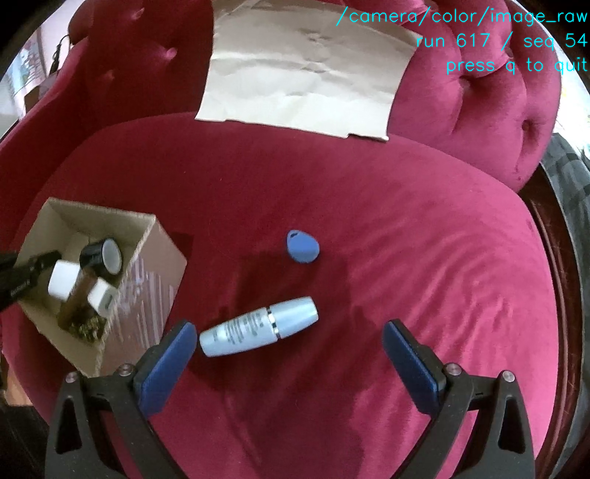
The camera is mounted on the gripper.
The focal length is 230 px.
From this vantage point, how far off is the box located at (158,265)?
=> approximately 14.7 cm
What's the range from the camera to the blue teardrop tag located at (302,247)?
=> approximately 19.9 cm
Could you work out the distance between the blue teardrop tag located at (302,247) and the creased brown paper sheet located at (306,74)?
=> approximately 28.5 cm
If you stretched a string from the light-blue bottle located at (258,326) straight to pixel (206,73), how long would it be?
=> approximately 41.6 cm
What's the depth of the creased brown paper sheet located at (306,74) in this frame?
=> approximately 27.1 cm
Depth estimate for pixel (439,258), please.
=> approximately 20.3 cm
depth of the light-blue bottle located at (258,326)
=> approximately 15.0 cm
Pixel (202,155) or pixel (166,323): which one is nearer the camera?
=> pixel (166,323)
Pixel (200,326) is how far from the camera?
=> approximately 16.8 cm
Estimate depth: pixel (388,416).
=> approximately 13.8 cm
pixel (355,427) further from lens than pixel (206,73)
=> no
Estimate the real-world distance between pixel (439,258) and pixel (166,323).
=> approximately 27.0 cm
